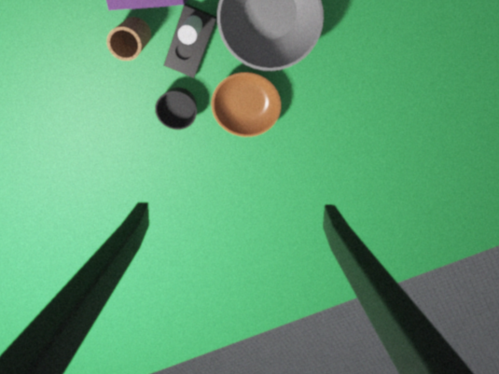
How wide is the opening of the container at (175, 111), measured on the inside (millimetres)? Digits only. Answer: 46
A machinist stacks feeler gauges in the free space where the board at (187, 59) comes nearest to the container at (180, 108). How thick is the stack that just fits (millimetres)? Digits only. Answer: 19
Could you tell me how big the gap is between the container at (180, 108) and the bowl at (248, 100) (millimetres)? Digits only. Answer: 18
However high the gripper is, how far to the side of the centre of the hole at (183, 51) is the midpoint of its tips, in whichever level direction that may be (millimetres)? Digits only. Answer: 106
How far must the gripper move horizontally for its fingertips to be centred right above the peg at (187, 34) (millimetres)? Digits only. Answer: 80
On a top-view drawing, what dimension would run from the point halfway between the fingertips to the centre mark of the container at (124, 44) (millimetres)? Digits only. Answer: 151
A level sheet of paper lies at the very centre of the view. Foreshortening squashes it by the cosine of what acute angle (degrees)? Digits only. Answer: 33
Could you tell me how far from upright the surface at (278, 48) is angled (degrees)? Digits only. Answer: 44
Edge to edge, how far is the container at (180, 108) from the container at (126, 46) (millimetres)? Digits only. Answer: 54
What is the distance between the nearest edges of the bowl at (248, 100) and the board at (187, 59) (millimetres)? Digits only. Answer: 29
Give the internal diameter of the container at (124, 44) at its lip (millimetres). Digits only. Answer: 30
